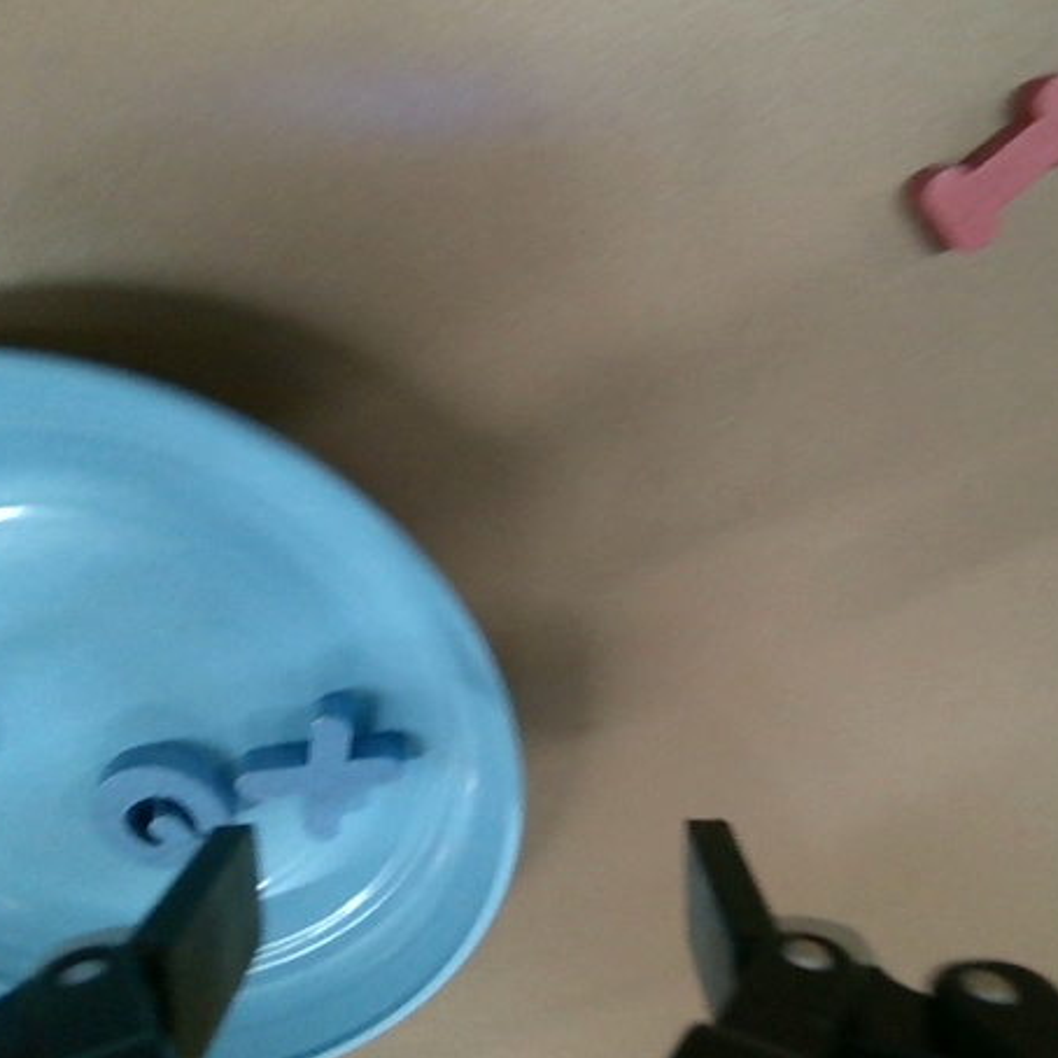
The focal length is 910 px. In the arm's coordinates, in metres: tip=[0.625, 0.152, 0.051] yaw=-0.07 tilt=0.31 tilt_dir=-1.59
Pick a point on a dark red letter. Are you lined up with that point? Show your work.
Dark red letter: at (1012, 161)
Where the gripper would land: (479, 728)
Offset right in the picture ≈ 0.101 m
Offset up in the picture ≈ 0.113 m
Picture right, in the arm's axes = (cos(yaw), sin(yaw)) = (cos(-0.07), sin(-0.07)) = (0.998, -0.070)
Picture up, in the arm's axes = (-sin(yaw), cos(yaw)) = (0.070, 0.998)
Move = offset right × picture right + offset up × picture up = 0.101 × (0.998, -0.070) + 0.113 × (0.070, 0.998) = (0.109, 0.106) m
Goal = tip + move = (0.625, 0.152) + (0.109, 0.106) = (0.734, 0.258) m
Length of the move = √(0.109² + 0.106²) = 0.152 m
Lined up (within 0.02 m)? 0.152 ≥ 0.02, so no
